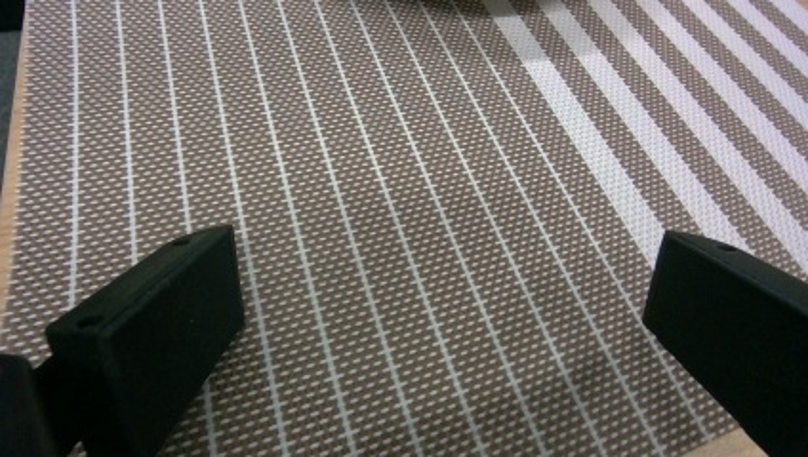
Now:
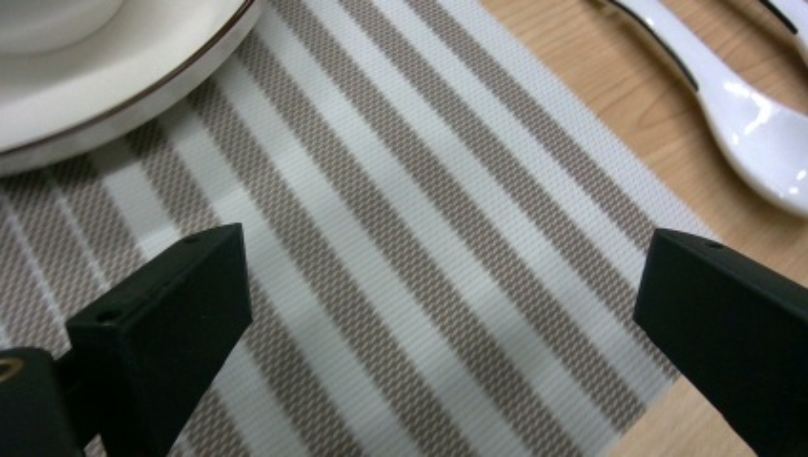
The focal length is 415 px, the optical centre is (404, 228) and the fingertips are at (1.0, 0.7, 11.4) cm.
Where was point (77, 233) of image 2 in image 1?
[477, 44]
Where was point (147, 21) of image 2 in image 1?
out of view
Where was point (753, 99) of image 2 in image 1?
out of view
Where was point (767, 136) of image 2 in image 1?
out of view
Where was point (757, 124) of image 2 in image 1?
out of view
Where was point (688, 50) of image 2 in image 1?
out of view
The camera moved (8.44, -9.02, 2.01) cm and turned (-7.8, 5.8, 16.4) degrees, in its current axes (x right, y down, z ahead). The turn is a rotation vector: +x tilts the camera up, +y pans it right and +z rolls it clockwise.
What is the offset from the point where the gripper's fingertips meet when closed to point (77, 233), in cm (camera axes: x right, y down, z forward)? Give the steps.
Same point in image 1: (477, 44)
Lens distortion: small
Corrected for the turn = (477, 44) rotated by (7.8, -5.8, -16.4) degrees = (372, -35)
Shift in x = 372 − 77 = 295 px
Pixels from centre = 372 − 404 = -32 px
Depth = (focal length × move right − pixels from centre × move ahead) ÷ shift = (415 × 8.44 − (-32) × 2.01) ÷ 295 = (3502.6 − (-64.32)) ÷ 295 = 3566.92 ÷ 295 = 12.1 cm
Right of the camera ≈ -9.7 cm
Down from the camera ≈ 0.1 cm
From the fingertips = (right, down, depth) − fingertips = (-9.7, 0.1, 12.1) − (1.0, 0.7, 11.4) = (-10.7, -0.6, 0.7) cm
Between the fingers? no
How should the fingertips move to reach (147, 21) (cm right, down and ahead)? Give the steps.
Same point in image 1: out of view, so can't triangulate
Depth by eye ≈ 14.3 cm
Right of the camera = (x − centre x) × depth ÷ focal length = (147 − 404) × 14.3 ÷ 415 = -8.9 cm
Down from the camera = (y − centre y) × depth ÷ focal length = (21 − 228) × 14.3 ÷ 415 = -7.1 cm
From the fingertips = (right, down, depth) − fingertips = (-8.9, -7.1, 14.3) − (1.0, 0.7, 11.4) = (-9.9, -7.8, 2.9) cm
Between the fingers? no
